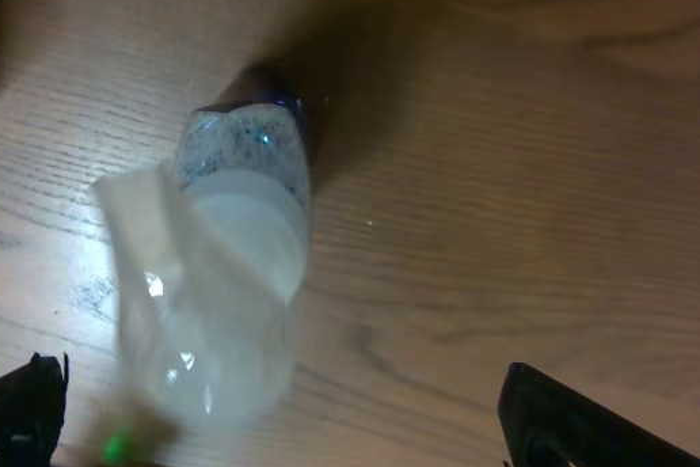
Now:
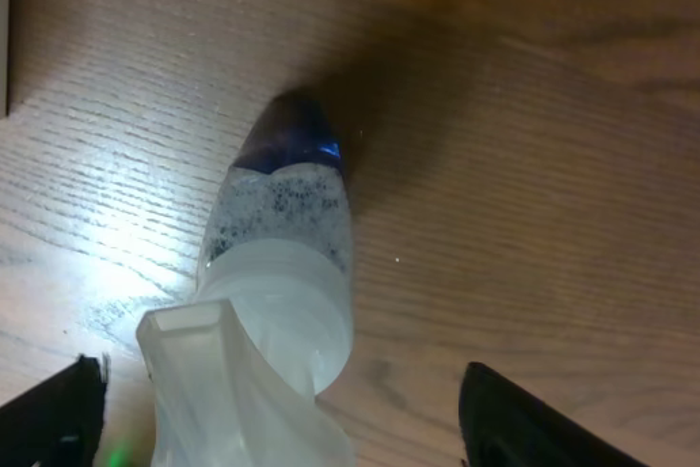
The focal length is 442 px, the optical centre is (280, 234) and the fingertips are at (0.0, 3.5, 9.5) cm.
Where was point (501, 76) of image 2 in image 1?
[451, 40]
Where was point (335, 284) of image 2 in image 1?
[292, 211]
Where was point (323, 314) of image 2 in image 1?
[280, 232]
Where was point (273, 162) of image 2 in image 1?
[232, 106]
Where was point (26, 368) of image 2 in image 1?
[19, 352]
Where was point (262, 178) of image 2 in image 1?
[220, 117]
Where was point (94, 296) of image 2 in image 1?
[82, 275]
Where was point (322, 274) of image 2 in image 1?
[278, 200]
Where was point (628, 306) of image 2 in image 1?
[593, 259]
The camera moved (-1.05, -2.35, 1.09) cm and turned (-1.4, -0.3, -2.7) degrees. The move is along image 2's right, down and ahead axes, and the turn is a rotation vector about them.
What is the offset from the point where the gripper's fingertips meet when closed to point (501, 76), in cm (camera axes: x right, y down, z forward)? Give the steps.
Match in image 1: (451, 40)
Lens distortion: small
Corrected for the turn = (451, 40) rotated by (1.4, 0.3, 2.7) degrees = (465, 35)
Shift in y = 35 − 76 = -41 px
Pixels from centre = 35 − 234 = -199 px
Depth = (focal length × move down − pixels from centre × move ahead) ÷ shift = (442 × (-2.35) − (-199) × 1.09) ÷ (-41) = (-1038.7 − (-216.91)) ÷ (-41) = -821.79 ÷ (-41) = 20.0 cm
Right of the camera = (x − centre x) × depth ÷ focal length = (501 − 280) × 20.0 ÷ 442 = 10.0 cm
Down from the camera = (y − centre y) × depth ÷ focal length = (76 − 234) × 20.0 ÷ 442 = -7.1 cm
Offset = (right, down, depth) − fingertips = (10.0, -7.1, 20.0) − (0.0, 3.5, 9.5) = (10.0, -10.6, 10.5) cm
Between the fingers? no
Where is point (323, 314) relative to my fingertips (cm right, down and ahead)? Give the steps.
Match in image 1: (280, 232)
Lens distortion: small
Corrected for the turn = (280, 232) rotated by (1.4, 0.3, 2.7) degrees = (283, 221)
Shift in y = 221 − 314 = -93 px
Pixels from centre = 221 − 234 = -13 px
Depth = (focal length × move down − pixels from centre × move ahead) ÷ shift = (442 × (-2.35) − (-13) × 1.09) ÷ (-93) = (-1038.7 − (-14.17)) ÷ (-93) = -1024.53 ÷ (-93) = 11.0 cm
Right of the camera = (x − centre x) × depth ÷ focal length = (323 − 280) × 11.0 ÷ 442 = 1.1 cm
Down from the camera = (y − centre y) × depth ÷ focal length = (314 − 234) × 11.0 ÷ 442 = 2.0 cm
Offset = (right, down, depth) − fingertips = (1.1, 2.0, 11.0) − (0.0, 3.5, 9.5) = (1.1, -1.5, 1.5) cm
Between the fingers? no
